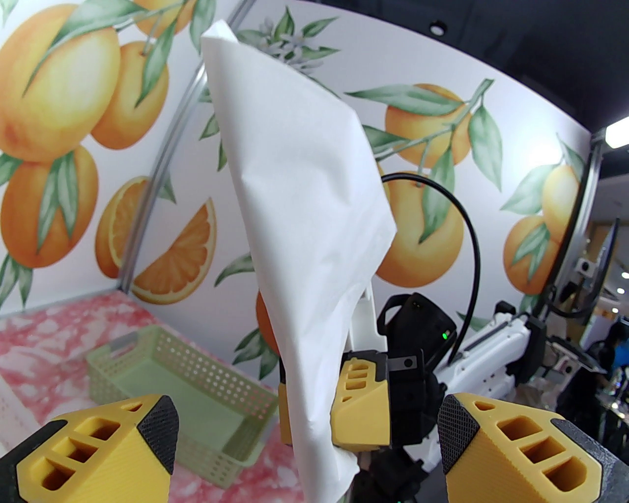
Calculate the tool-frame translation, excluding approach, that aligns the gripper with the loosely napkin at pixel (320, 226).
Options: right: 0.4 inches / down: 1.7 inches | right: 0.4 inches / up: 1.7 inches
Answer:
right: 0.4 inches / up: 1.7 inches
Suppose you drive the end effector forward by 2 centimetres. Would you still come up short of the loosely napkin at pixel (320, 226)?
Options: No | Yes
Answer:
Yes
